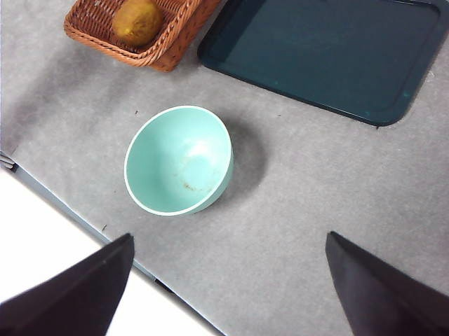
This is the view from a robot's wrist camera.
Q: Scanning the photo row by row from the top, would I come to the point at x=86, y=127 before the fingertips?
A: yes
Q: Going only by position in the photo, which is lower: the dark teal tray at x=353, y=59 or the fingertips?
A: the fingertips
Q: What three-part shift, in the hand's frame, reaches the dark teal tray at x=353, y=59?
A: right: 13.7cm; up: 5.7cm; forward: 26.9cm
